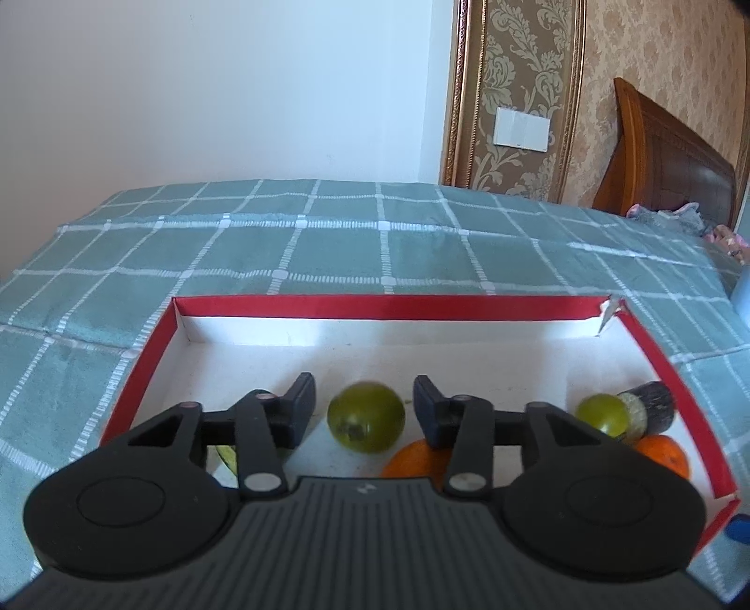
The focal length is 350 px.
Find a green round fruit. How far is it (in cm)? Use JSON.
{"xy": [366, 417], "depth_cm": 14.2}
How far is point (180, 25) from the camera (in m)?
0.455
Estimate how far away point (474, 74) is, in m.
0.588
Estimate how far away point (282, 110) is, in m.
0.627
